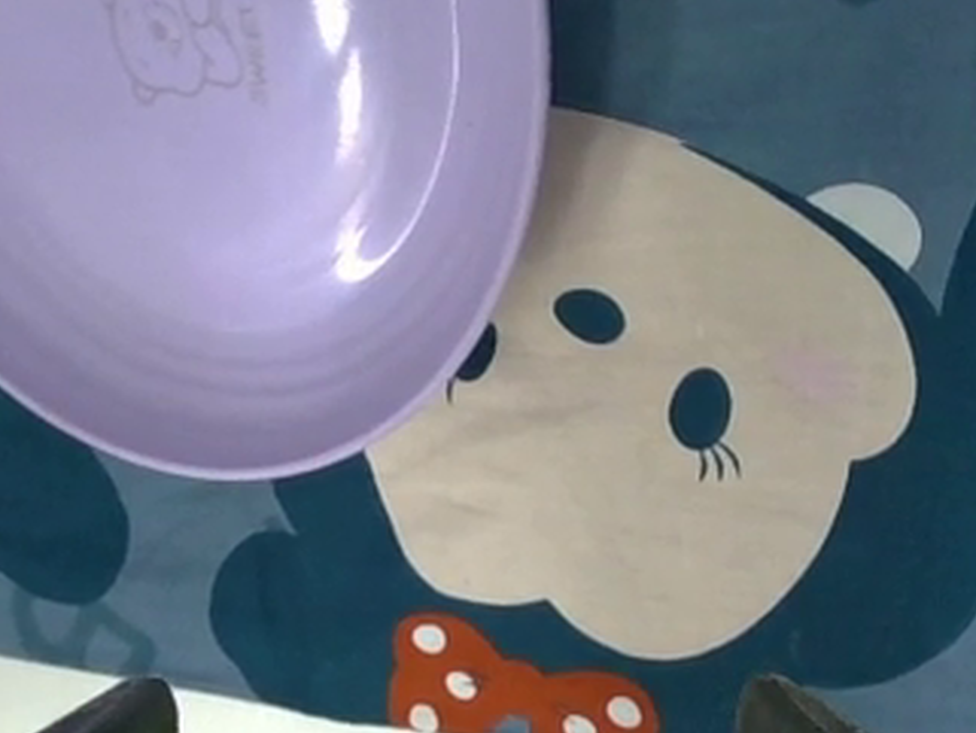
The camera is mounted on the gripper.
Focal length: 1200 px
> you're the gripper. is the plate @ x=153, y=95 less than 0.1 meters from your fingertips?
No.
